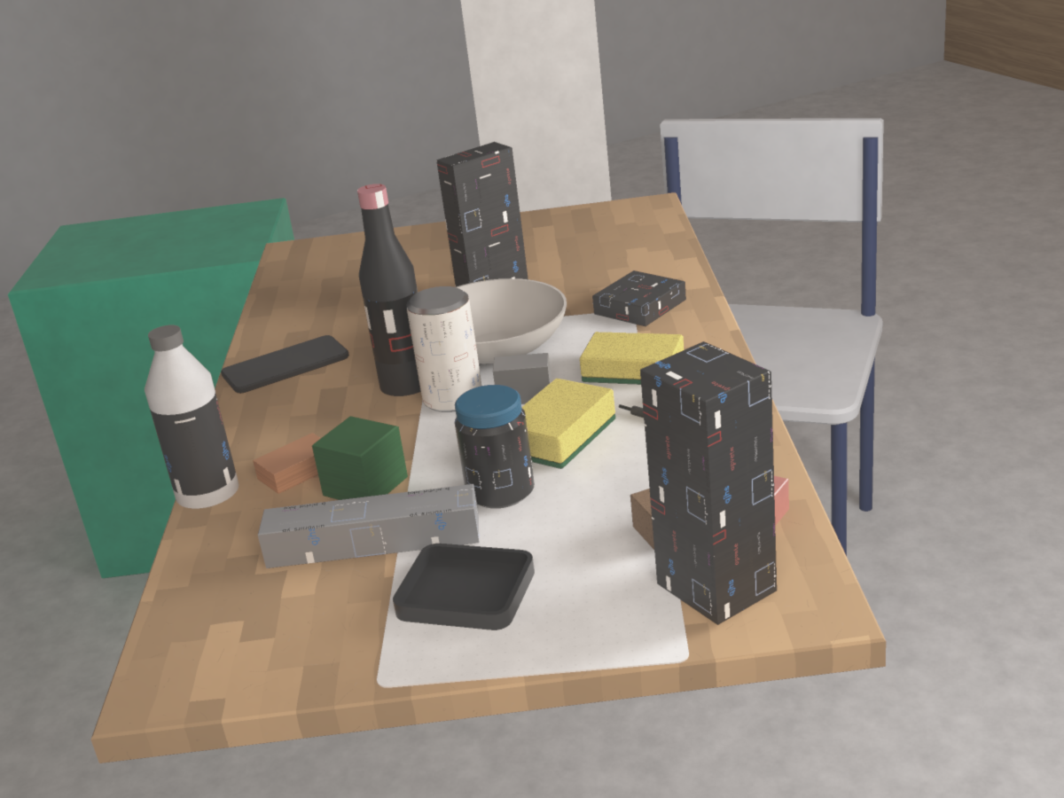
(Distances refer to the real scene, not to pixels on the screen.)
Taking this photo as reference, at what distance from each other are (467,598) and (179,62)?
373.1 centimetres

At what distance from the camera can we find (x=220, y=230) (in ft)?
8.877

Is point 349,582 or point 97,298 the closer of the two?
point 349,582

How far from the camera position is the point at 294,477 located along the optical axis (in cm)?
128.1

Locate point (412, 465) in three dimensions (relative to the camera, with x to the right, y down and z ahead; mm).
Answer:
(-120, 66, 1293)

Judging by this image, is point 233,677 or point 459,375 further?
point 459,375

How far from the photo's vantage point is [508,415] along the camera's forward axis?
3.812ft

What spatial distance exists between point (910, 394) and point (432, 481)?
2169 millimetres

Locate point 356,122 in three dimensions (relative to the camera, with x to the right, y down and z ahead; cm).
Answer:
(-64.3, -101.4, 472.5)

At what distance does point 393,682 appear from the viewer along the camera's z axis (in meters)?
1.003

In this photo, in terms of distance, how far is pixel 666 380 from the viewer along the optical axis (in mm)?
958

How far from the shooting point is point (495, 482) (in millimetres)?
1185

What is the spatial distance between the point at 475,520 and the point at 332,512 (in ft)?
0.430

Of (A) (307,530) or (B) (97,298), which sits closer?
(A) (307,530)

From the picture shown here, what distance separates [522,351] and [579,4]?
1.282m

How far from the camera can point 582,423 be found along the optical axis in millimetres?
1270

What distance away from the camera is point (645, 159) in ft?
16.369
